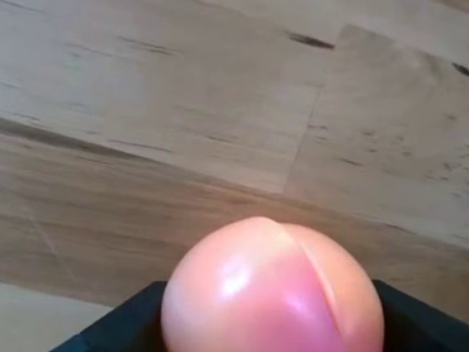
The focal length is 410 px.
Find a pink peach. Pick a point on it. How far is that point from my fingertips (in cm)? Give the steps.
Where the fingertips would meet: at (271, 300), depth ≈ 10.9 cm
Pink peach: at (271, 336), depth ≈ 7.9 cm
Forward = object depth − fingertip depth = 7.9 − 10.9 = -3.0 cm
Right of the fingertips ≈ -0.3 cm
Down from the fingertips ≈ 0.2 cm
Total distance = √(forward² + right² + down²) = √((-3.0)² + (-0.3)² + 0.2²) = 3.0 cm
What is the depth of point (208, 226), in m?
0.11
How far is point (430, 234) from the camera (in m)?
0.12
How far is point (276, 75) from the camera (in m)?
0.10
